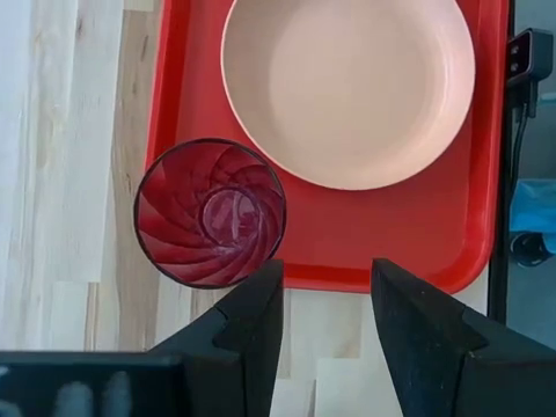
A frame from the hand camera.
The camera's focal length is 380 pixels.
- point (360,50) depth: 39.9cm
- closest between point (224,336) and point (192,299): point (224,336)
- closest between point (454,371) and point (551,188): point (454,371)
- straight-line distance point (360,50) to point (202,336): 40.0cm
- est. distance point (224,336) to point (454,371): 3.9cm
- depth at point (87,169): 38.2cm
